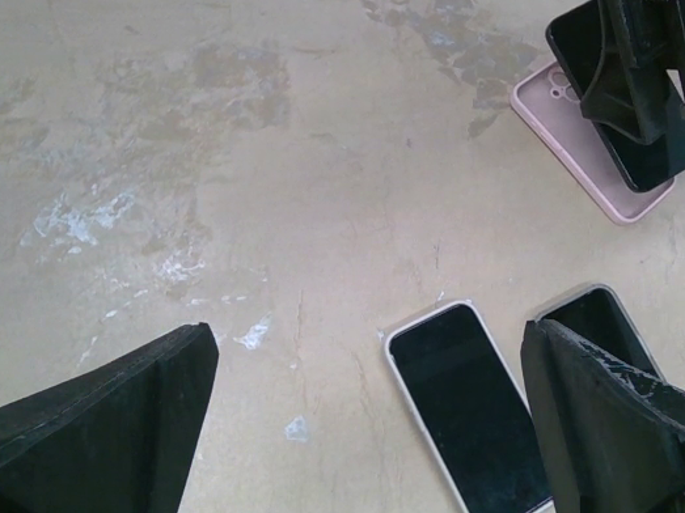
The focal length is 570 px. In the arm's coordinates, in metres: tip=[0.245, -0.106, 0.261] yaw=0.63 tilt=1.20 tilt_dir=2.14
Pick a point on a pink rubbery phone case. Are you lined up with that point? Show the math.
Pink rubbery phone case: pixel (544, 98)
Going straight down, the gripper lands at: (329, 405)
Offset right in the image: about 0.176 m
Offset up in the image: about 0.259 m
Image right, in the arm's axes = (cos(yaw), sin(yaw)) = (cos(0.63), sin(0.63)) = (0.808, 0.589)
Image up, in the arm's axes = (-sin(yaw), cos(yaw)) = (-0.589, 0.808)
Move = offset right * image right + offset up * image up = 0.176 * (0.808, 0.589) + 0.259 * (-0.589, 0.808) = (-0.010, 0.313) m
New position = tip + move = (0.245, -0.106) + (-0.010, 0.313) = (0.235, 0.207) m
Length of the move = sqrt((-0.010)^2 + 0.313^2) = 0.313 m
Lined up (within 0.02 m)? 0.313 >= 0.02, so no
